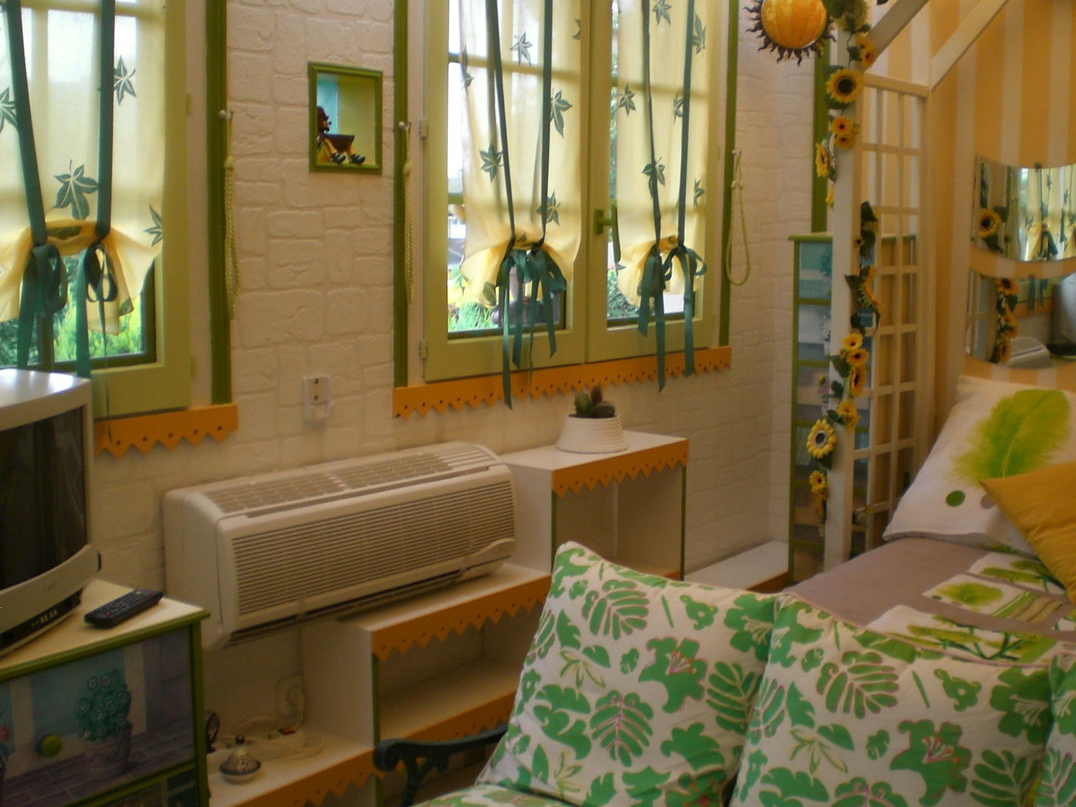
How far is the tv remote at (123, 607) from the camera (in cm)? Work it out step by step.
Opposite edges: (91, 626), (159, 591)
True size ≈ 12.1 cm
Size in the image = sqrt((159 - 91)^2 + (626 - 591)^2) = 76 px
Focal length ≈ 1350 px
Distance = focal length * true size / size in the image = 1350 * 12.1 / 76 = 214.9 cm
